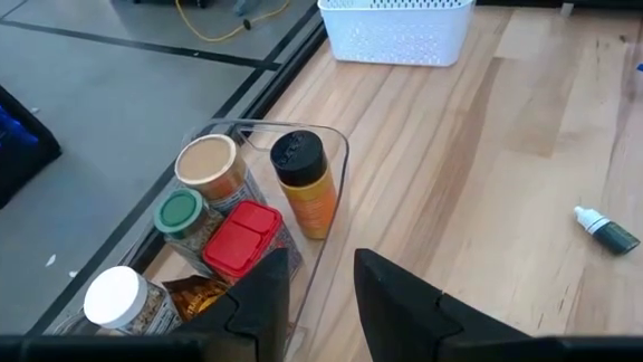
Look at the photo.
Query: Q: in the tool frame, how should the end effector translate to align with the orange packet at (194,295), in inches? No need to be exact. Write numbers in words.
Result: left: four inches, down: five inches
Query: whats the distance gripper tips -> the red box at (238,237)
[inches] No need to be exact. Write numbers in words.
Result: eight inches
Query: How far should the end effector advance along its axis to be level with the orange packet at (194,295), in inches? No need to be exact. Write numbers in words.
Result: six inches
